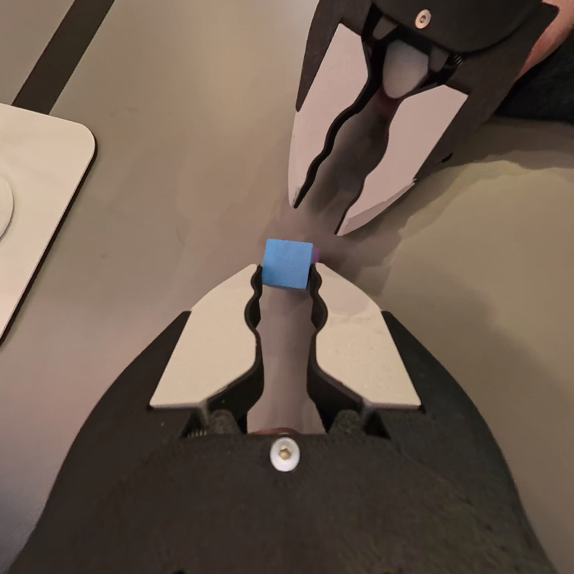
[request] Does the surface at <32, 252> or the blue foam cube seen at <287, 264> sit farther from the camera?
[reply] surface at <32, 252>
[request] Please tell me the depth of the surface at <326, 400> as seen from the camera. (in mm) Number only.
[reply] 71
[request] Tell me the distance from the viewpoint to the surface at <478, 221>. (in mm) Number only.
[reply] 179
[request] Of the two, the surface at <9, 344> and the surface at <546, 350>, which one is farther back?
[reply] surface at <9, 344>
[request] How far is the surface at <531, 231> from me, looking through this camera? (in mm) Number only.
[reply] 174
